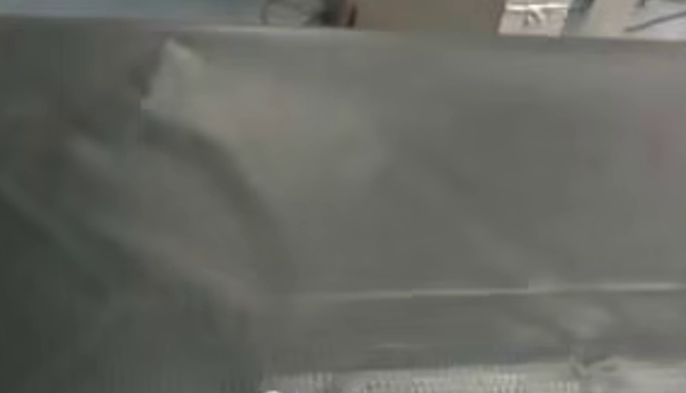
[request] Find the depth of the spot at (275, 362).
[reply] The depth is 24.4 centimetres.
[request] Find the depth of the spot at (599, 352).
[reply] The depth is 27.4 centimetres.
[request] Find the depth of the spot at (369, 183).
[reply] The depth is 31.8 centimetres.
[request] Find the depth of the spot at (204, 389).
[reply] The depth is 23.1 centimetres.
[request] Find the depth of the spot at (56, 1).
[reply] The depth is 197.2 centimetres.
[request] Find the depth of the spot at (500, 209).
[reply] The depth is 32.1 centimetres.
